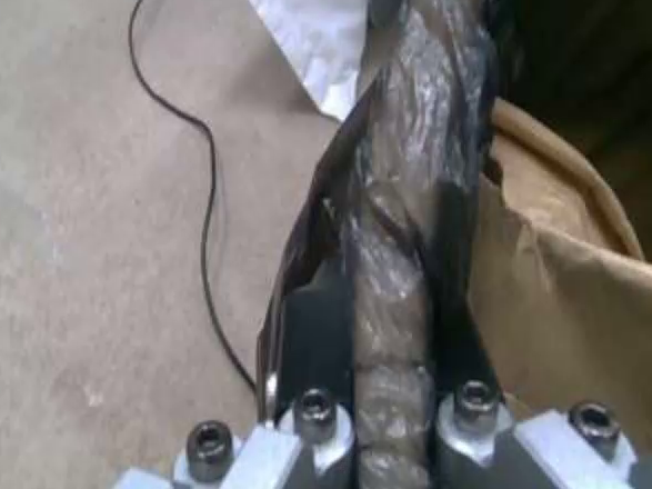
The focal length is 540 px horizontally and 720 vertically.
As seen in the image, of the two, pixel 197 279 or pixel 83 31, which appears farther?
pixel 83 31

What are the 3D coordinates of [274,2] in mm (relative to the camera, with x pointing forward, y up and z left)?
(823, 273, 77)

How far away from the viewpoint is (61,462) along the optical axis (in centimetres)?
61.5

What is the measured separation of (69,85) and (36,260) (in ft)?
1.167

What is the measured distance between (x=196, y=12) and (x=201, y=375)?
2.233 ft

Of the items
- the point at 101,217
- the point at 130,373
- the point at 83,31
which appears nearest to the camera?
the point at 130,373

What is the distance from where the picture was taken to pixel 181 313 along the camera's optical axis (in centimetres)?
70.6

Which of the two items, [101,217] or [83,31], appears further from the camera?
[83,31]

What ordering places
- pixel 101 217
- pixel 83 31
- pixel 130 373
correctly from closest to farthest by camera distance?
1. pixel 130 373
2. pixel 101 217
3. pixel 83 31

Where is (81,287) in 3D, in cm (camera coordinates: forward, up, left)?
(75.8, -4.5, 34.3)

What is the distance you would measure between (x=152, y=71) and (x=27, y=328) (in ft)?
1.480

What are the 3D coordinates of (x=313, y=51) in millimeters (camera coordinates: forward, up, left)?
(856, 226, 19)

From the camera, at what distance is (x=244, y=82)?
0.962 meters

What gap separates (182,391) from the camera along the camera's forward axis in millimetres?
644

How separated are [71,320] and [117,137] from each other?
299 millimetres

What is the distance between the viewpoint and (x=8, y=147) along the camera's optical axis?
3.162ft

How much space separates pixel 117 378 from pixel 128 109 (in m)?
0.442

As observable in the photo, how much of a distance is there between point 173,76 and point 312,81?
301 millimetres

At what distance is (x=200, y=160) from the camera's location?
2.838 ft

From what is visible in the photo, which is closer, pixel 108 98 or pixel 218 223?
pixel 218 223

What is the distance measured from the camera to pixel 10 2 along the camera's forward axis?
4.178 feet

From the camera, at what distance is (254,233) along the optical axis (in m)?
0.763

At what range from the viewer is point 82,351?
0.697 m
